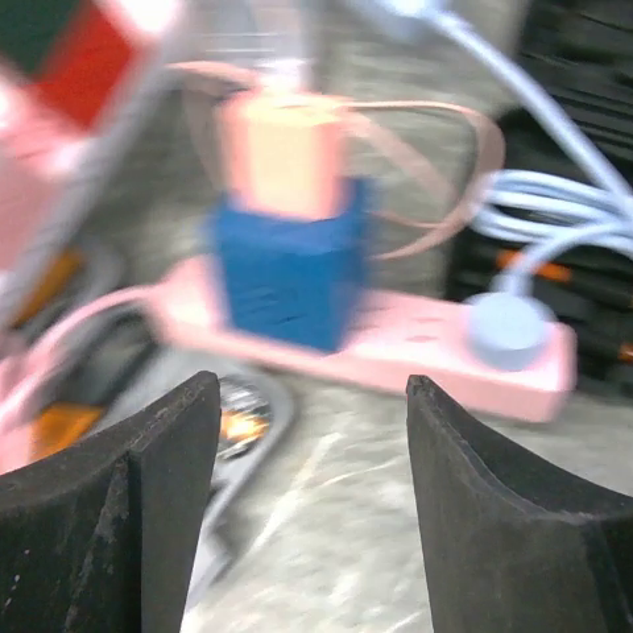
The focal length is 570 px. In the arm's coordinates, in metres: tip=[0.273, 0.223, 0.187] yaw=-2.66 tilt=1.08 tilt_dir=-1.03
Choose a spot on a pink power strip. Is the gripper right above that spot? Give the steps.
Pink power strip: pixel (405, 342)
Going straight down, the gripper lands at: (355, 412)
Gap right in the picture ≈ 0.027 m
Gap up in the picture ≈ 0.031 m
Picture right, in the arm's axes = (cos(yaw), sin(yaw)) = (cos(-2.66), sin(-2.66)) = (-0.886, -0.463)
Picture up, in the arm's axes = (-sin(yaw), cos(yaw)) = (0.463, -0.886)
Move = gap right * picture right + gap up * picture up = 0.027 * (-0.886, -0.463) + 0.031 * (0.463, -0.886) = (-0.010, -0.040) m
Target = tip + move = (0.273, 0.223) + (-0.010, -0.040) = (0.263, 0.183) m
Length of the move = sqrt((-0.010)^2 + (-0.040)^2) = 0.041 m
Lined up (within 0.02 m)? 0.041 >= 0.02, so no
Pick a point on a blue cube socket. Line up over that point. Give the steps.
Blue cube socket: pixel (292, 263)
Going straight down, the gripper lands at: (355, 412)
Gap right in the picture ≈ -0.019 m
Gap up in the picture ≈ 0.056 m
Picture right, in the arm's axes = (cos(yaw), sin(yaw)) = (cos(-2.66), sin(-2.66)) = (-0.886, -0.463)
Picture up, in the arm's axes = (-sin(yaw), cos(yaw)) = (0.463, -0.886)
Move = gap right * picture right + gap up * picture up = -0.019 * (-0.886, -0.463) + 0.056 * (0.463, -0.886) = (0.043, -0.041) m
Target = tip + move = (0.273, 0.223) + (0.043, -0.041) = (0.316, 0.182) m
Length of the move = sqrt(0.043^2 + (-0.041)^2) = 0.059 m
Lined up already (within 0.02 m)? 0.059 >= 0.02, so no
